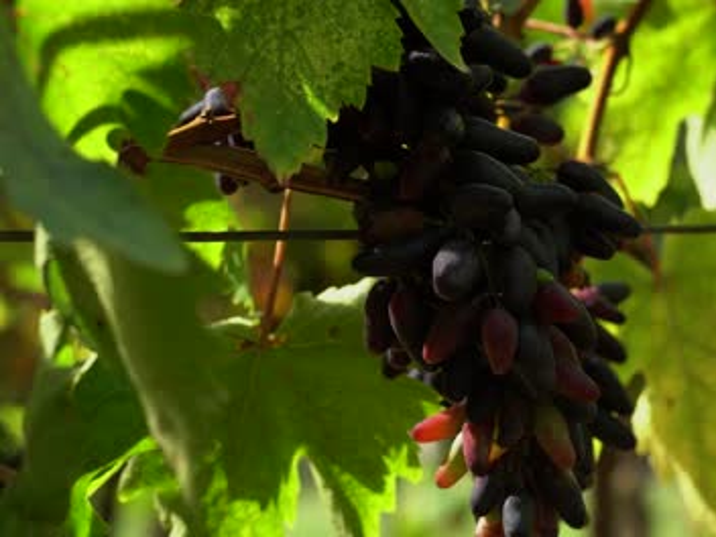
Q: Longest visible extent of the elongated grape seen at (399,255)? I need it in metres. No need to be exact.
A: Around 0.03 m.
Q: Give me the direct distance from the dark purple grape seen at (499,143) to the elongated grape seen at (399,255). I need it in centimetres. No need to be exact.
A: Around 6 cm.
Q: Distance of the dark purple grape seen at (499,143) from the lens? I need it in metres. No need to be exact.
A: Around 0.84 m.
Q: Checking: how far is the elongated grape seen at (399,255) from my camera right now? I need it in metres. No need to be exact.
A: Around 0.82 m.
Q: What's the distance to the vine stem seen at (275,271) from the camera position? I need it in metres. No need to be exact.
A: Around 0.96 m.
